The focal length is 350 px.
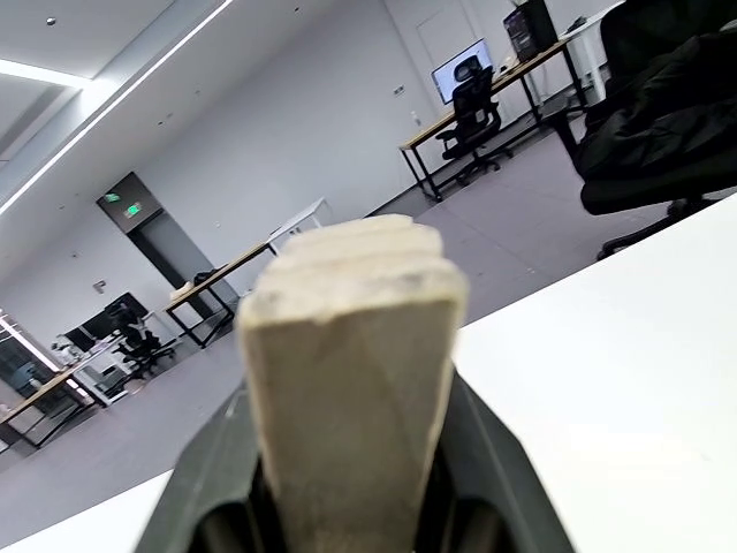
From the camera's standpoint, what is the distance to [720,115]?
0.869 meters

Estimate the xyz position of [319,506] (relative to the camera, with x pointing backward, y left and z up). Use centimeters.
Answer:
(-5.8, 0.7, -3.4)

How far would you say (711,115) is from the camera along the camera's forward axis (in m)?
0.878

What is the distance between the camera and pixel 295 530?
0.061 metres

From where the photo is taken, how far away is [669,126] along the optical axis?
91.4 centimetres

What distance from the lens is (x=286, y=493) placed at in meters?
0.058

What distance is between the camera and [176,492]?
0.058 meters

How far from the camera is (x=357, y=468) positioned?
0.185ft

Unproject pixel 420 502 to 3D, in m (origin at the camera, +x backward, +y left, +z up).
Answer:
(-0.060, -0.010, -0.034)

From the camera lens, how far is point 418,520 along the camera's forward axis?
0.062 metres

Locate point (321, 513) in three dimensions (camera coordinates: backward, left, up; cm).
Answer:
(-5.9, 0.7, -3.5)

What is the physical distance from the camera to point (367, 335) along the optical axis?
4.9cm
